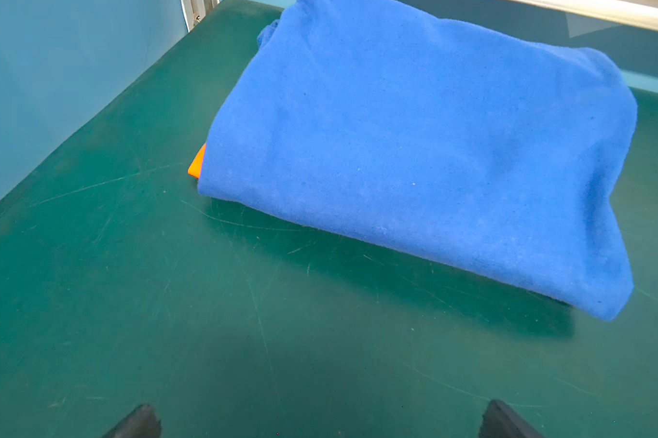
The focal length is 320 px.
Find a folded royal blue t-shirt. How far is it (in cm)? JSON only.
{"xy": [413, 136], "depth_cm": 19.7}
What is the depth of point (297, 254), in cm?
19.3
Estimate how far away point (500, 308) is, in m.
0.18
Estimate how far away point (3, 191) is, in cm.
23.7
